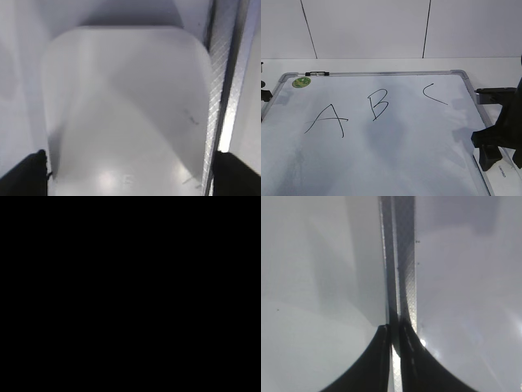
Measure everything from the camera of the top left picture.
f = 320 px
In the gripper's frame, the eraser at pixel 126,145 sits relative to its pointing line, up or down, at 8 millimeters up.
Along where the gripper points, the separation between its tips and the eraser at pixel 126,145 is 7 millimeters.
